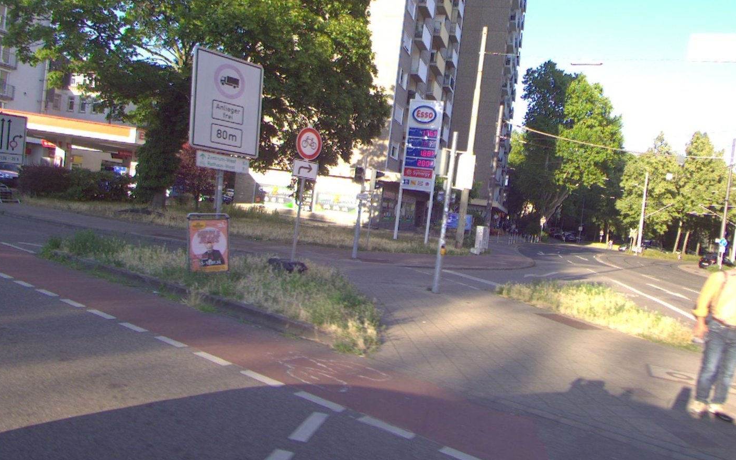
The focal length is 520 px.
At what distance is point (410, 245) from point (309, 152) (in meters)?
13.7

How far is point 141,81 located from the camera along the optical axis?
1849 centimetres

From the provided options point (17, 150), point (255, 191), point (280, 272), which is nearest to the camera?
point (280, 272)

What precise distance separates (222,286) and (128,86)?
13252 millimetres

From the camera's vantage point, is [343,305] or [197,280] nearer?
[343,305]

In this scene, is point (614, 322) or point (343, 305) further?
point (614, 322)

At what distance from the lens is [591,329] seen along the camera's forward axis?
30.1 feet

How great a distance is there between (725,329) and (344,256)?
14.2 m

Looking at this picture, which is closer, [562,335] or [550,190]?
[562,335]

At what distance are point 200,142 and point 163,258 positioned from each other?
255 cm

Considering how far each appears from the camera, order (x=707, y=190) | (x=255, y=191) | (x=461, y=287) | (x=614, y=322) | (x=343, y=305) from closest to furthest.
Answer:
(x=343, y=305) → (x=614, y=322) → (x=461, y=287) → (x=255, y=191) → (x=707, y=190)

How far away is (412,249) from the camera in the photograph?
21.9 meters

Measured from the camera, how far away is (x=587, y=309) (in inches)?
421

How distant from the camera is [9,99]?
5137 cm

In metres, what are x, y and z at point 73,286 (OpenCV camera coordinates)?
(-4.27, 0.79, 7.98)

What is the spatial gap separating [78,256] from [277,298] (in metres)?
4.77

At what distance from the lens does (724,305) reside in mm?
4893

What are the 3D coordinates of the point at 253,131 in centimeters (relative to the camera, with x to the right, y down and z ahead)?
(-200, -169, 938)

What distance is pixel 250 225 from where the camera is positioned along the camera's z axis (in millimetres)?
22915

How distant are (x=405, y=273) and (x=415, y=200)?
34768 millimetres

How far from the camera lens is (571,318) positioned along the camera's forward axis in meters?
10.2

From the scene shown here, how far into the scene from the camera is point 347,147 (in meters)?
19.8

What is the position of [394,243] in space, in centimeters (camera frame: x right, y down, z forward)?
(126, 57, 2386)
